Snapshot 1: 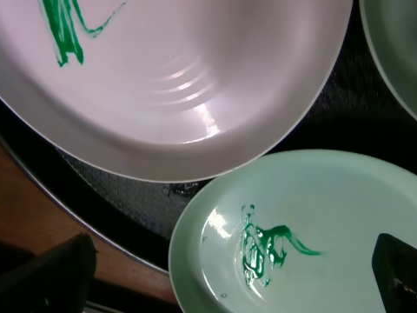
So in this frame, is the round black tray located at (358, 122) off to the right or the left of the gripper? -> right
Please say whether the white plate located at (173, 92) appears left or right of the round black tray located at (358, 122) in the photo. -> left
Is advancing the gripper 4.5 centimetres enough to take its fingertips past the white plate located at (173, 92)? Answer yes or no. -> no
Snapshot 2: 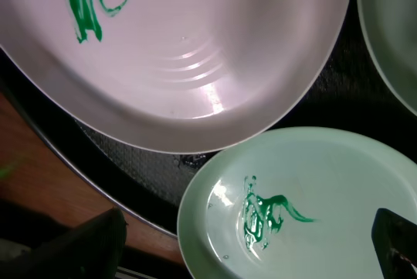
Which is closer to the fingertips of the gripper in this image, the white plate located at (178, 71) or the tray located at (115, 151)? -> the white plate
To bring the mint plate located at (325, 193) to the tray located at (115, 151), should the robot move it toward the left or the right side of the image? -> left
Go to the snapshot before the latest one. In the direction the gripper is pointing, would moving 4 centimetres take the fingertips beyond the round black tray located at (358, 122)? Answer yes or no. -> no
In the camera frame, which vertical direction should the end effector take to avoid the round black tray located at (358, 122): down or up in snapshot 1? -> down
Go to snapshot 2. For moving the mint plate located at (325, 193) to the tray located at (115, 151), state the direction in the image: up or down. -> up
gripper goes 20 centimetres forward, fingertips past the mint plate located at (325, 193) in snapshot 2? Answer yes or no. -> yes
